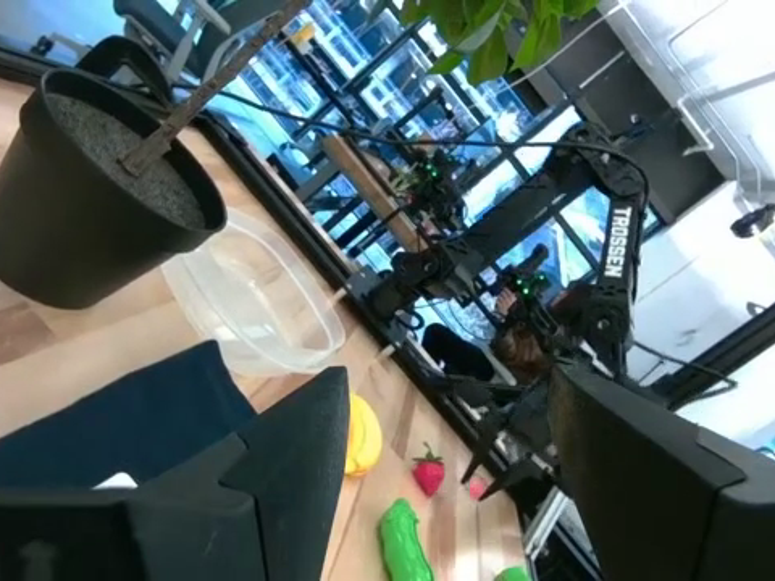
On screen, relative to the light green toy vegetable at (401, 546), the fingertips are higher.
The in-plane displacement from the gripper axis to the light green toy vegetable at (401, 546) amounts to 1 cm to the left and 27 cm down.
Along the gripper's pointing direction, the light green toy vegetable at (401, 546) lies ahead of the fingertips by 22 cm.
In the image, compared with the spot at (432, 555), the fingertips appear higher.
